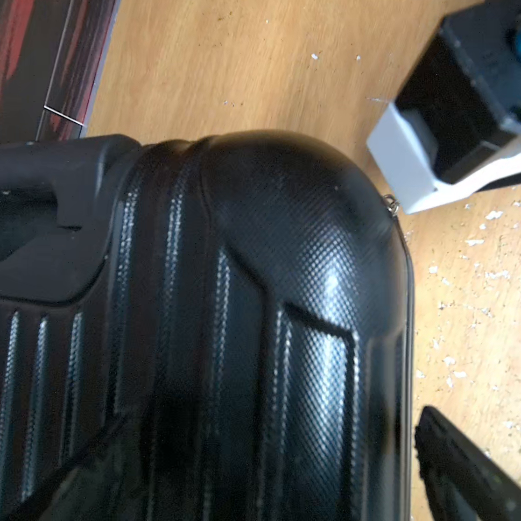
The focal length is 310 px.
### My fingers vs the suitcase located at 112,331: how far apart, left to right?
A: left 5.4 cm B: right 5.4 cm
A

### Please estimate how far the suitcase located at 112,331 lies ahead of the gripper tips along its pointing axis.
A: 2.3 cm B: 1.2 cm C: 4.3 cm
A

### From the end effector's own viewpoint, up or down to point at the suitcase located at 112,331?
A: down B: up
B

